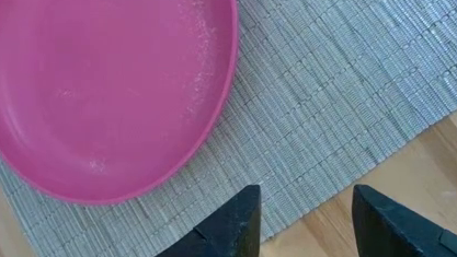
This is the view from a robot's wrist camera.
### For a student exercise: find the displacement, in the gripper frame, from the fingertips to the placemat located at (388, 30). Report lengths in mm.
right by 47 millimeters, up by 46 millimeters and forward by 106 millimeters

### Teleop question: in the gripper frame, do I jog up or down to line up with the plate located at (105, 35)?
up

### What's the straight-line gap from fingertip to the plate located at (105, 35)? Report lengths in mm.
201 millimeters

